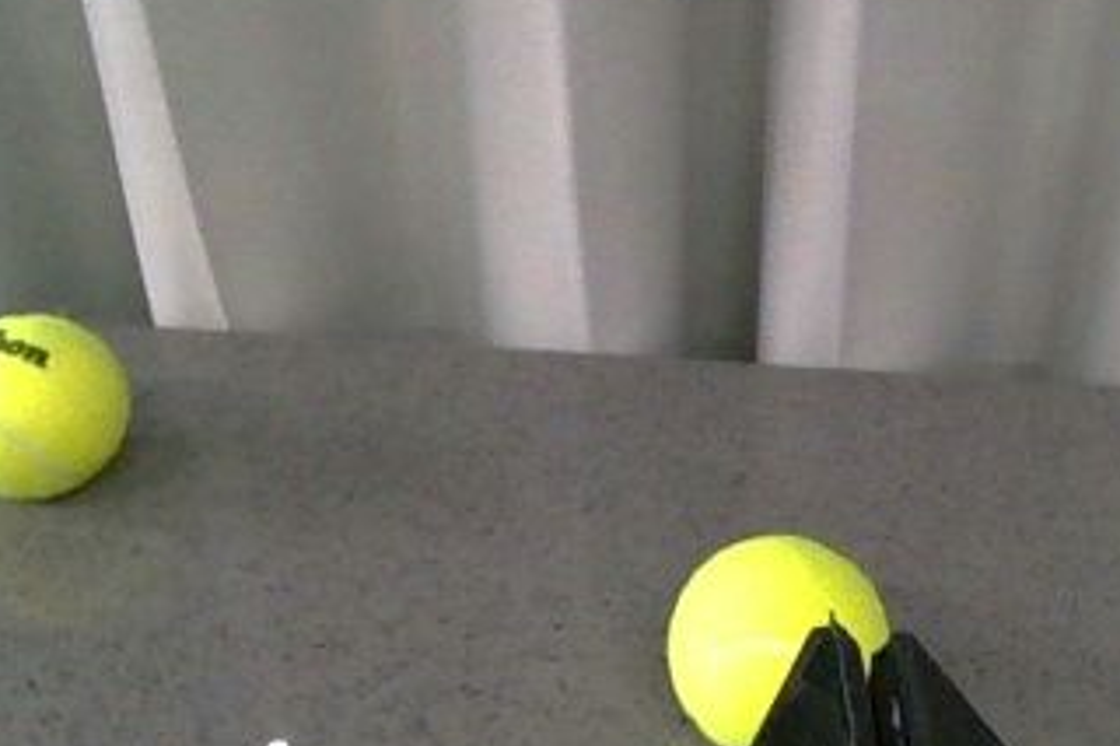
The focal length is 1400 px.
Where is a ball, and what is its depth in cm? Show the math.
Location: (29, 401)
Edges: (26, 316), (26, 499)
Size in pixels = 499 - 316 = 183 px
Actual size ≈ 6.8 cm
Depth = focal length · actual size / size in pixels = 1400 · 6.8 / 183 = 52.0 cm
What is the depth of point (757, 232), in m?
0.64
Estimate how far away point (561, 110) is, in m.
0.56
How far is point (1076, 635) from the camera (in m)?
0.49
